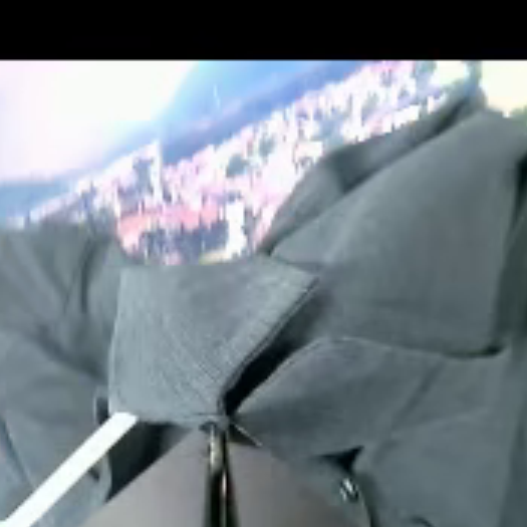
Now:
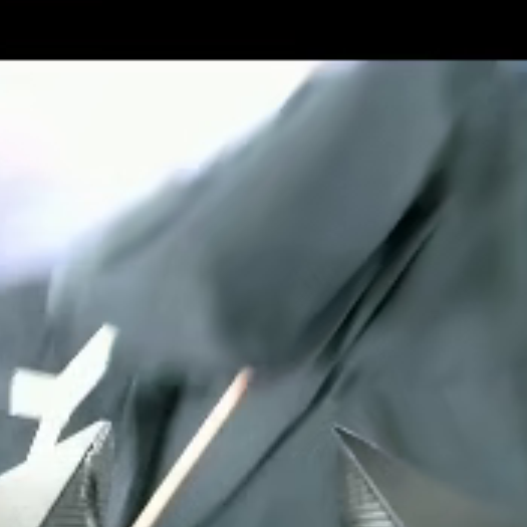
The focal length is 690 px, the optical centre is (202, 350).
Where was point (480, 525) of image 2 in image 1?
on the gripper
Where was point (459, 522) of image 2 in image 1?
on the gripper
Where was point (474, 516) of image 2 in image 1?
on the gripper
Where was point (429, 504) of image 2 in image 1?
on the gripper
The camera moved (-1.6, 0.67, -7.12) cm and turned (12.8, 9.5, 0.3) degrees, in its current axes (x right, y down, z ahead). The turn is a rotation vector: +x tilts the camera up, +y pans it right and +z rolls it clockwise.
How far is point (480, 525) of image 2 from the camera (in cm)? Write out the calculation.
In image 1: it moves with the camera, so can't triangulate
Estimated depth ≈ 13.8 cm
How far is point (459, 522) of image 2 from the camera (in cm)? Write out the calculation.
In image 1: it moves with the camera, so can't triangulate
Estimated depth ≈ 13.8 cm
